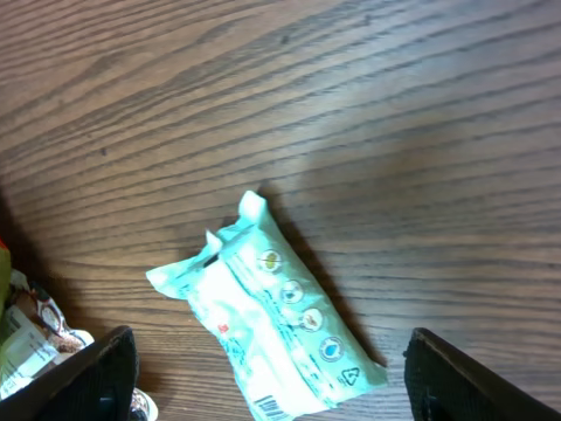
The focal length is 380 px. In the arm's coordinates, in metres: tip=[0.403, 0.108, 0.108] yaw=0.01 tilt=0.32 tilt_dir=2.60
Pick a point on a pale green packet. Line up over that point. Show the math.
Pale green packet: pixel (304, 368)
Going straight down, the gripper lands at: (328, 221)
Error right in the image ≈ -0.005 m
Error up in the image ≈ -0.070 m
Image right, in the arm's axes = (cos(yaw), sin(yaw)) = (cos(0.01), sin(0.01)) = (1.000, 0.010)
Image up, in the arm's axes = (-sin(yaw), cos(yaw)) = (-0.010, 1.000)
Move = error right * image right + error up * image up = -0.005 * (1.000, 0.010) + (-0.070) * (-0.010, 1.000) = (-0.004, -0.070) m
Target = tip + move = (0.403, 0.108) + (-0.004, -0.070) = (0.399, 0.038) m
Length of the move = sqrt((-0.004)^2 + (-0.070)^2) = 0.070 m
Lined up to begin with (within 0.02 m)? 0.070 >= 0.02, so no
